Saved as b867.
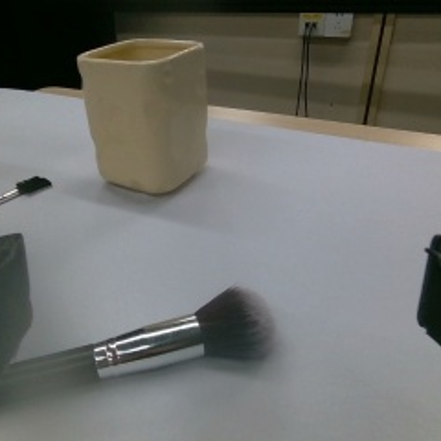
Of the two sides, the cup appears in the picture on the left.
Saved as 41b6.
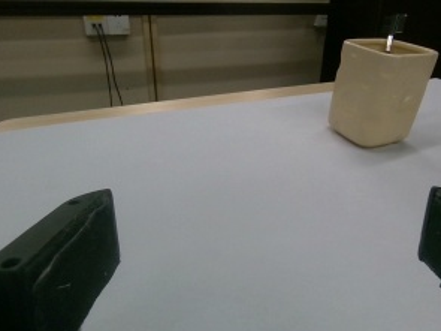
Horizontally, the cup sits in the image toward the right.
